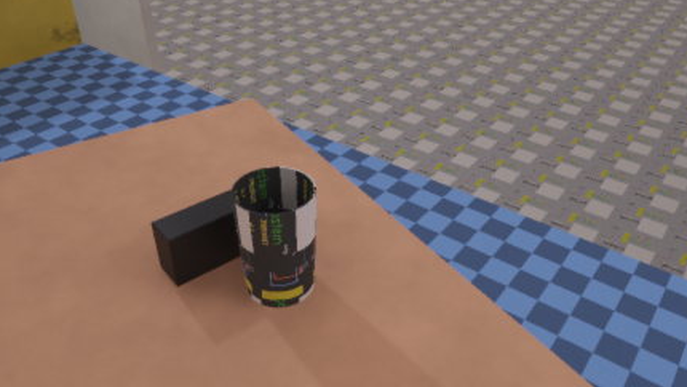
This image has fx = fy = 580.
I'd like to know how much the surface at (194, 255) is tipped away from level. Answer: Approximately 90 degrees.
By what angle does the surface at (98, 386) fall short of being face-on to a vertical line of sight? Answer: Approximately 0 degrees.
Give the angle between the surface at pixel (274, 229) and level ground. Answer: Approximately 89 degrees.
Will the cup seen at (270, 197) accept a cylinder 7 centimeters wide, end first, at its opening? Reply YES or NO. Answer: NO.
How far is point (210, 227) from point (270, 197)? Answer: Approximately 4 centimeters.
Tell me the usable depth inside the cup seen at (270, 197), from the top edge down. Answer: Approximately 7 centimeters.
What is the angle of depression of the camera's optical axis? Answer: Approximately 35 degrees.
